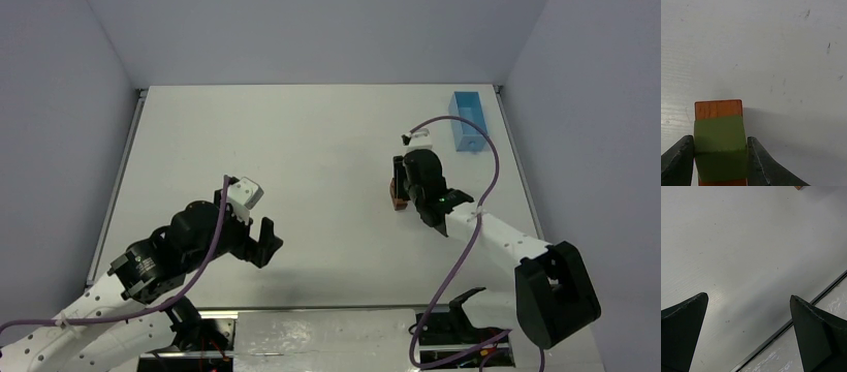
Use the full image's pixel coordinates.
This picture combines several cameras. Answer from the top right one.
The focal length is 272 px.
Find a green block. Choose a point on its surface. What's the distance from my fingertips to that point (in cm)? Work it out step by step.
Where the fingertips would meet: at (719, 143), depth ~ 14.9 cm
Green block: at (720, 137), depth ~ 15.1 cm
Forward = object depth - fingertip depth = 15.1 - 14.9 = 0.2 cm
Right of the fingertips ~ 0.0 cm
Down from the fingertips ~ -0.3 cm
Total distance = sqrt(forward**2 + right**2 + down**2) = sqrt(0.2**2 + 0.0**2 + (-0.3)**2) = 0.4 cm
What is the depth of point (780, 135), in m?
0.240
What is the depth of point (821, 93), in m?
0.244
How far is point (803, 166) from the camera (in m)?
0.238
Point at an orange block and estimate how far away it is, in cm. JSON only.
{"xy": [718, 109], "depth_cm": 16.5}
